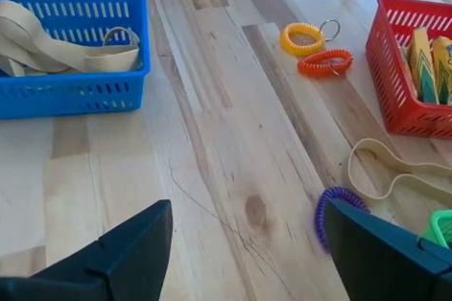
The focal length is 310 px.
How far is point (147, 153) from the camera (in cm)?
26.5
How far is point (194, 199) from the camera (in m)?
0.25
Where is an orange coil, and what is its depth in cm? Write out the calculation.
Location: (316, 66)
Opposite edges: (297, 66), (352, 59)
Span in pixels = √((352 - 297)² + (66 - 59)²) = 55 px
True span ≈ 6.2 cm
Depth = focal length · true span / span in pixels = 310 · 6.2 / 55 = 34.9 cm
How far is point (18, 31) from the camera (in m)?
0.24
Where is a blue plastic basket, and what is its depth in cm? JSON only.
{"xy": [79, 11], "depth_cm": 29.1}
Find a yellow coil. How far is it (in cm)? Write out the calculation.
Location: (300, 51)
Opposite edges: (280, 39), (324, 39)
Span in pixels = 324 - 280 = 44 px
True span ≈ 5.2 cm
Depth = focal length · true span / span in pixels = 310 · 5.2 / 44 = 36.6 cm
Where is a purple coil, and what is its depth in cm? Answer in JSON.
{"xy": [337, 192], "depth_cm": 25.7}
